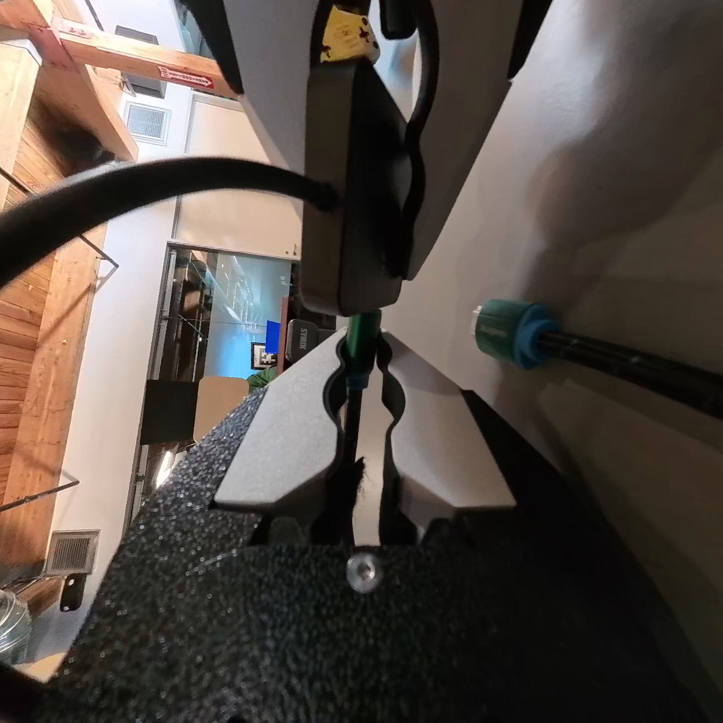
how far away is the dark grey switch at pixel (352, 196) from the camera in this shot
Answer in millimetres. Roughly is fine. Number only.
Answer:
77
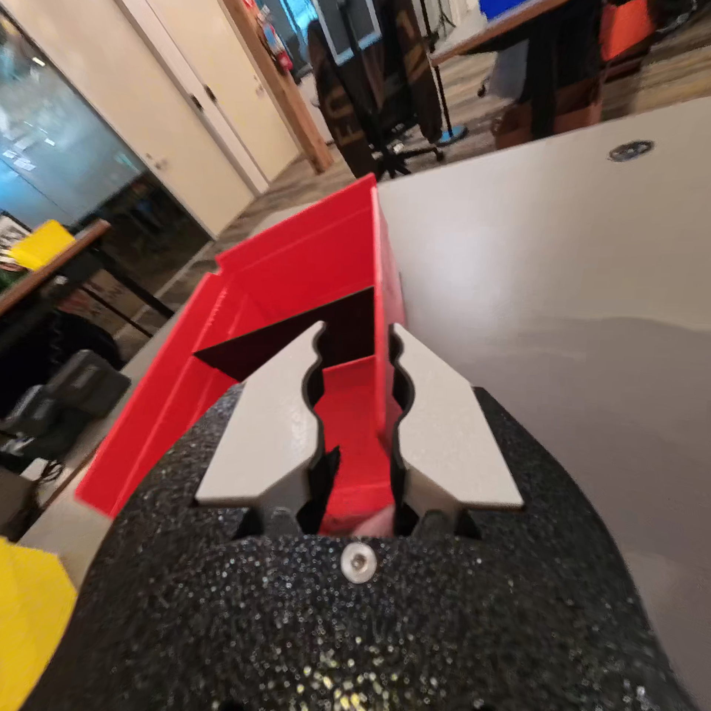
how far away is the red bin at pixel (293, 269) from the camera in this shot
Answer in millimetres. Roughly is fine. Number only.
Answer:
363
